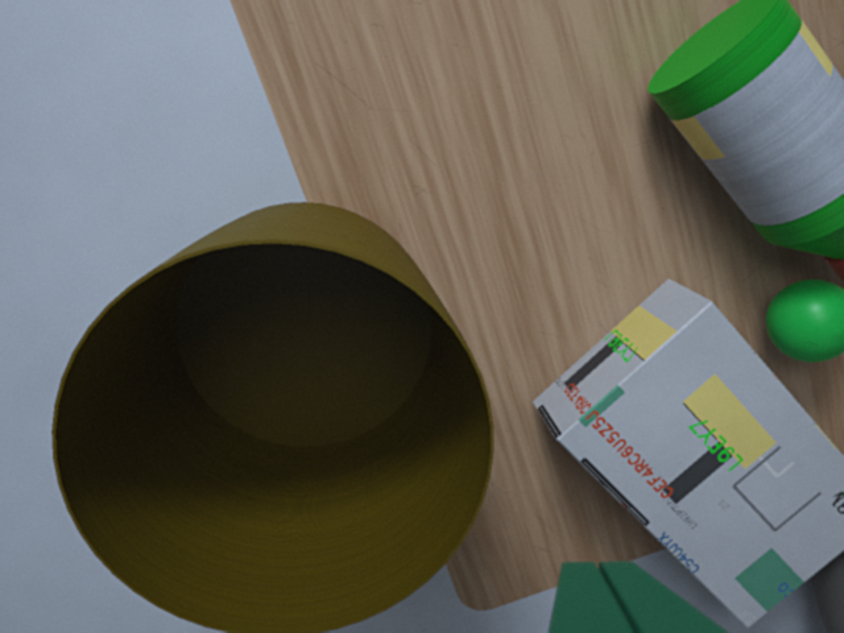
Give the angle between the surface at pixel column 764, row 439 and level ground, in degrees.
0 deg

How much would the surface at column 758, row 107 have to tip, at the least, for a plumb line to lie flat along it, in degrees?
67 deg

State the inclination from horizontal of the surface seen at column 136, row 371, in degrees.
88 deg

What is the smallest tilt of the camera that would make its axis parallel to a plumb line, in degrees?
17 deg

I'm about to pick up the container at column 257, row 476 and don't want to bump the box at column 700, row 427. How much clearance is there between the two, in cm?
5.6 centimeters

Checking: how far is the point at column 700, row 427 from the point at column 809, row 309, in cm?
7.4 centimeters

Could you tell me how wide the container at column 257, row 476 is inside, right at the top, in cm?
13.0 centimeters

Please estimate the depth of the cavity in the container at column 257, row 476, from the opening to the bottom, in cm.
12.8 centimeters

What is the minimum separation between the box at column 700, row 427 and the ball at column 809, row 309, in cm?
1.4 centimeters

